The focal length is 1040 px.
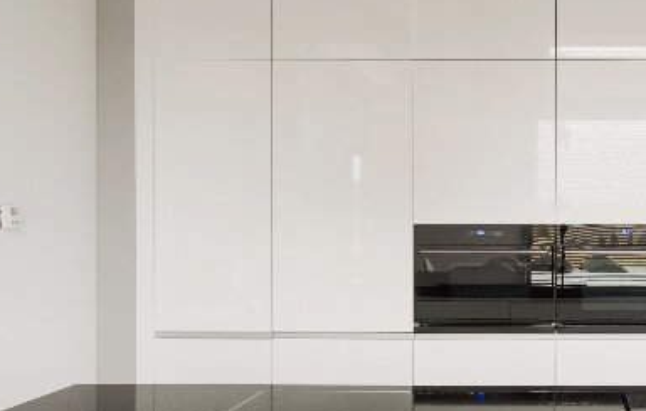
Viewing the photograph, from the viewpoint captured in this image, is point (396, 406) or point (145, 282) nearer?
point (396, 406)

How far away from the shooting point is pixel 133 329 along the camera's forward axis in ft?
12.9

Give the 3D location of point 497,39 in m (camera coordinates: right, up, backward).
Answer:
(0.62, 0.59, -3.73)

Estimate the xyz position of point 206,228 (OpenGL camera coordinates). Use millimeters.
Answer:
(-416, -86, -3891)

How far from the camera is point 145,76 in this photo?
12.9 ft

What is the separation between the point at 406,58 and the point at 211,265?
3.37 feet

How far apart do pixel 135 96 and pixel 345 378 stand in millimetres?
1269

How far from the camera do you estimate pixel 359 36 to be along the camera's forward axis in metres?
3.81

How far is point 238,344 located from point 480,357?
2.89ft

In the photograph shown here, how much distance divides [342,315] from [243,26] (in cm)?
110

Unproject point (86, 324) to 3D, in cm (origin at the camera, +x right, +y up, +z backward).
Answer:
(-84, -43, -390)

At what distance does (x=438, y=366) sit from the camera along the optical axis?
372 centimetres

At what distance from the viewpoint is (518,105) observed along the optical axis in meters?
3.71

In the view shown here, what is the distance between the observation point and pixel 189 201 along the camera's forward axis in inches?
154

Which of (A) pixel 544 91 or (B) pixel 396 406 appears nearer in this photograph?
(B) pixel 396 406

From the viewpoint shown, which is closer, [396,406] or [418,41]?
[396,406]

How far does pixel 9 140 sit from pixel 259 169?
85cm

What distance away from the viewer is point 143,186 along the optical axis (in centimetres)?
393

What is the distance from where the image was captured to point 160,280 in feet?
12.8

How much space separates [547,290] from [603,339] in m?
0.27

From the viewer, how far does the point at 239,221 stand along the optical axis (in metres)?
3.87
